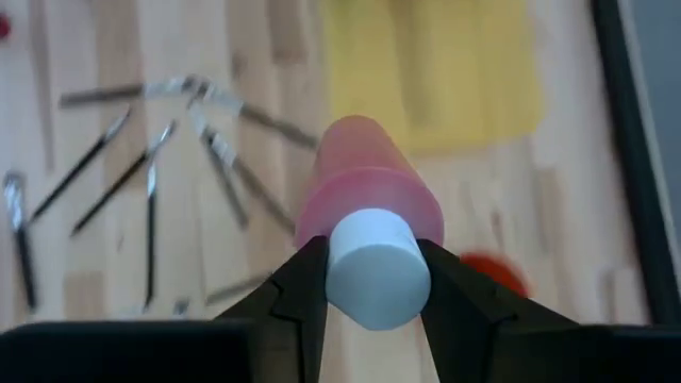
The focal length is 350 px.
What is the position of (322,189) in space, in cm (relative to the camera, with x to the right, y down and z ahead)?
(-0.6, -0.1, 10.8)

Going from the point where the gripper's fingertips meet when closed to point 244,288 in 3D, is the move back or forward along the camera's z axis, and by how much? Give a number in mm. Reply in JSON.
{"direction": "forward", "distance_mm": 229}

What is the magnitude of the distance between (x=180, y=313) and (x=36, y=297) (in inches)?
5.29

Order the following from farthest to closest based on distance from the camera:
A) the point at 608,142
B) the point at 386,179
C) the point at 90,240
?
the point at 608,142
the point at 90,240
the point at 386,179

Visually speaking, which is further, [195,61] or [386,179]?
[195,61]

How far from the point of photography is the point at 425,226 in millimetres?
111

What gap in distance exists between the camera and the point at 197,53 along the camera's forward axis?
0.35 m

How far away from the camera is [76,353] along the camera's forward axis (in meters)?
0.04

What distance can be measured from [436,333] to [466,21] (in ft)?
1.26

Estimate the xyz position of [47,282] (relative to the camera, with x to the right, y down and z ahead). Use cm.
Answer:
(-27.9, 8.4, 32.7)

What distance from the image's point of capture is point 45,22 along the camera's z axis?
348 mm

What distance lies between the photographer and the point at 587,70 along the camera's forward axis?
380mm

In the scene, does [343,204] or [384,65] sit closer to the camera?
[343,204]

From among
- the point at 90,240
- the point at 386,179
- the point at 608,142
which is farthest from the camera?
the point at 608,142

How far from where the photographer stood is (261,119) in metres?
0.35

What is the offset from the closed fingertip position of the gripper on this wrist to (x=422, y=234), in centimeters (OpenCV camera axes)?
(1.6, -0.5, 0.2)

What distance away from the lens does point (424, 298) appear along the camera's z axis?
0.291ft

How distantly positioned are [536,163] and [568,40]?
14.5cm

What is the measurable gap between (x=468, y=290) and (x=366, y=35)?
352 mm

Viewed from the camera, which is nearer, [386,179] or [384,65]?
[386,179]

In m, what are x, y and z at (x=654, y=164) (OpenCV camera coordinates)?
(0.330, -0.031, 0.361)

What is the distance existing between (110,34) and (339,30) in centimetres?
23.6

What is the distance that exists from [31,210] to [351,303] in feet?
1.27

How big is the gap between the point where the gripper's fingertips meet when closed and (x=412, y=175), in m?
0.03

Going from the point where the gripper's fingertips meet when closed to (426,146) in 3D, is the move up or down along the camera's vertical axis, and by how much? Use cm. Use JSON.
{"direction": "up", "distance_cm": 6.8}

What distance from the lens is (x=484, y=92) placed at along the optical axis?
1.215ft

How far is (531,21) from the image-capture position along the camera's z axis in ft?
1.25
